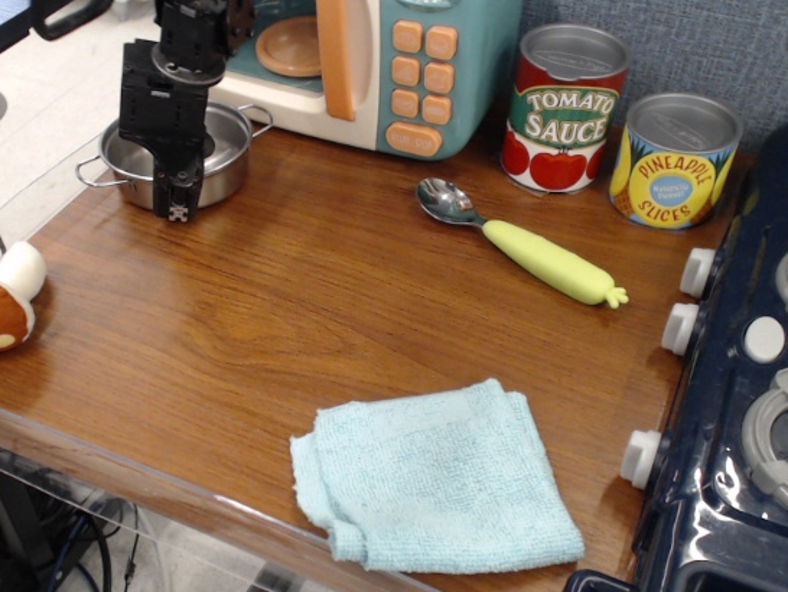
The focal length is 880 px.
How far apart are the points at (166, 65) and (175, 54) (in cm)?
0.8
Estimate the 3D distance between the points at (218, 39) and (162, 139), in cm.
6.7
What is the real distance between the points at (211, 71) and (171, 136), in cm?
4.7
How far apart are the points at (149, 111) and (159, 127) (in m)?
0.012
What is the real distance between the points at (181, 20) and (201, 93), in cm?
4.1
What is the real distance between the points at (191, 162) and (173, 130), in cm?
2.2
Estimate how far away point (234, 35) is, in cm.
46.8
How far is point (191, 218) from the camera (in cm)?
54.6
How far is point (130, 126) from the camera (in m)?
0.493
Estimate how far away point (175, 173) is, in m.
0.485
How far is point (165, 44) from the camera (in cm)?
46.7
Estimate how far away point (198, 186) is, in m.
0.522
